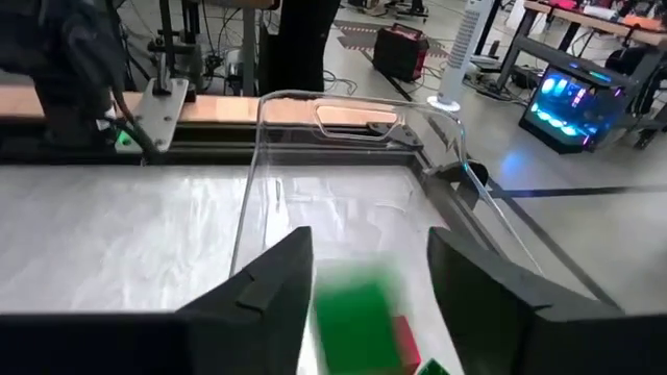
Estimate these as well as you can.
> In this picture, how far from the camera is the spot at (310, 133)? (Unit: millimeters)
450
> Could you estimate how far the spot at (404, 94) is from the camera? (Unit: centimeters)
314.5
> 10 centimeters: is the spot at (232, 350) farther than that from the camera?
No
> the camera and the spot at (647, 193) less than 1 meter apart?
No
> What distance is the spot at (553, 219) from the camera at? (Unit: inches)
80.0
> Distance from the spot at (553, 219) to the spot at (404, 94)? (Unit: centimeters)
168.0
